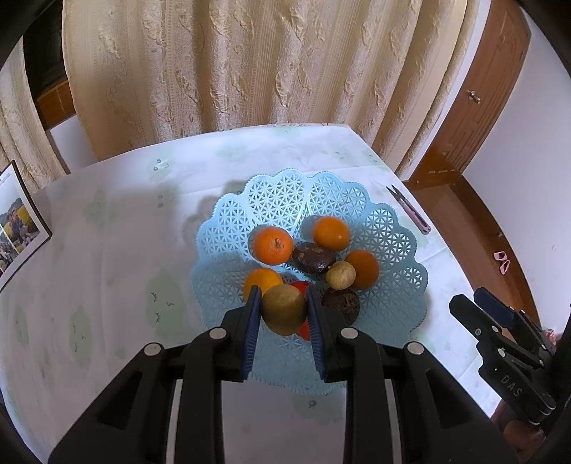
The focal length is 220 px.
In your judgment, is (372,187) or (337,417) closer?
(337,417)

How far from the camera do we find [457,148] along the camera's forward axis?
123.2 cm

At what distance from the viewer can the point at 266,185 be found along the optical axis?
226 mm

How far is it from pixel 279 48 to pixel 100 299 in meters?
0.566

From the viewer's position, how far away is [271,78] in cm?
44.0

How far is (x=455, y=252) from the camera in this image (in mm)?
1264

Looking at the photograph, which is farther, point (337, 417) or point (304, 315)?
point (337, 417)

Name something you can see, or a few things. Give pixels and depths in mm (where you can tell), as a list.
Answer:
- blue basket (404, 292): 191 mm
- photo card (18, 228)
- brown round fruit (283, 309): 108 mm
- table (107, 250): 206 mm
- small tan fruit (341, 274): 189 mm

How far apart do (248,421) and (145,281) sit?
6.83 inches

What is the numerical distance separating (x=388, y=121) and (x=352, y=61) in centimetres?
32.4

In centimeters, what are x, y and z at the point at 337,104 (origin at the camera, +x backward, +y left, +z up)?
(-58.4, -16.9, 41.0)

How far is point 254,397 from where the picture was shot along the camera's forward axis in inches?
6.10

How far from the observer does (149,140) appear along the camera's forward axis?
1.525ft

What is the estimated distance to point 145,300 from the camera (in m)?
0.186

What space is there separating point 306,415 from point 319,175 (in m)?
0.250

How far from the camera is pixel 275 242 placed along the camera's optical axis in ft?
0.676

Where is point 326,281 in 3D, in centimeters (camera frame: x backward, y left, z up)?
(-19.4, -3.9, -4.2)

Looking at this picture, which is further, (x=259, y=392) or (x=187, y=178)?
(x=187, y=178)
